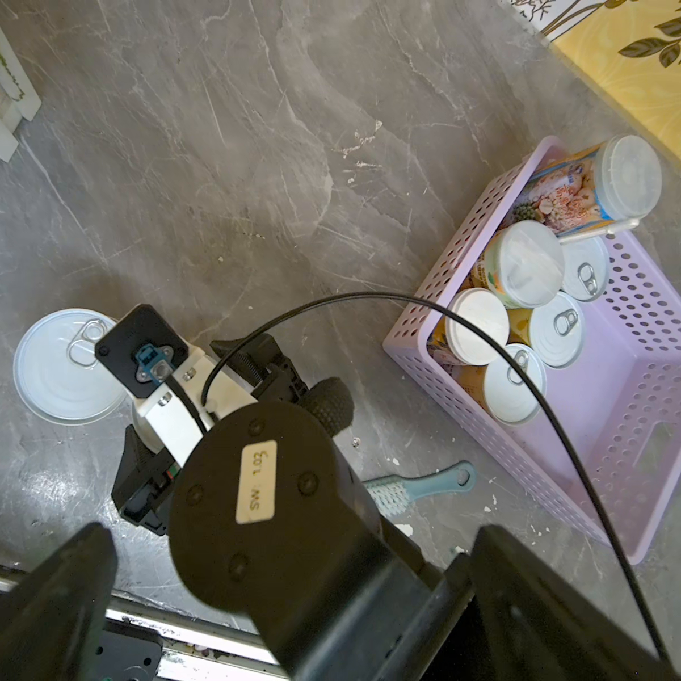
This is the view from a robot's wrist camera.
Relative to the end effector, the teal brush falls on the right.
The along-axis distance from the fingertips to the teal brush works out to 21.4 centimetres.
